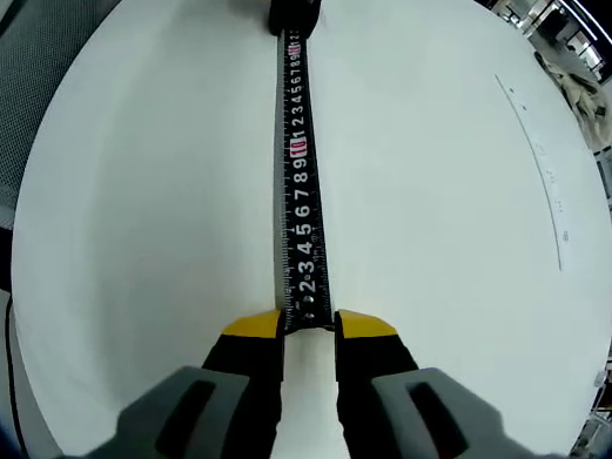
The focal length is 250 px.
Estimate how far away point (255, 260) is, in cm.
13.3
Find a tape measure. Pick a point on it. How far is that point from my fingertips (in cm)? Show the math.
Where the fingertips would meet: at (318, 308), depth ≈ 12.5 cm
Tape measure: at (308, 309), depth ≈ 11.5 cm
Forward = object depth - fingertip depth = 11.5 - 12.5 = -1.0 cm
Right of the fingertips ≈ -0.5 cm
Down from the fingertips ≈ -0.4 cm
Distance = √(forward² + right² + down²) = √((-1.0)² + (-0.5)² + (-0.4)²) = 1.2 cm
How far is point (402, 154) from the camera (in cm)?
17.6
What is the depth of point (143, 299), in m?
0.112
